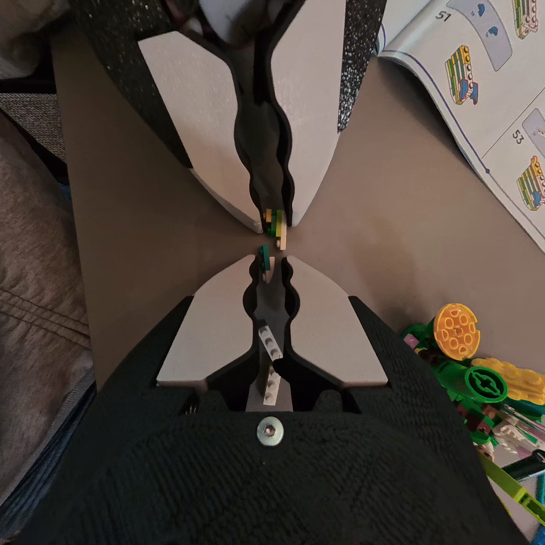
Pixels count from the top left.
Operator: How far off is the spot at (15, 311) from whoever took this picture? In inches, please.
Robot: about 6.5 in
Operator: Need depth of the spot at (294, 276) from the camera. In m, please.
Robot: about 0.107 m
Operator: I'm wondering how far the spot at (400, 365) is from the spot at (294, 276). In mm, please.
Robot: about 55 mm
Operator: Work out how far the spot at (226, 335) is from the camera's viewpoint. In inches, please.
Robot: about 3.0 in
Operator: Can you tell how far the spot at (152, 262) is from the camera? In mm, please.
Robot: about 142 mm
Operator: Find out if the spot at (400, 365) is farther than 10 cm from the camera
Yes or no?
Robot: no
